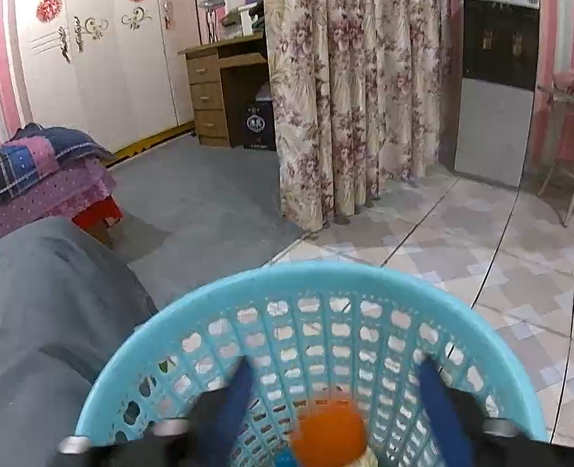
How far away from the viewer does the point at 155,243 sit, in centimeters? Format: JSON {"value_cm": 132.0}
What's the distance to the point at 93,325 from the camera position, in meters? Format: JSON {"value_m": 0.289}
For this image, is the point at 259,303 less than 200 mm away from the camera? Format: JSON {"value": false}
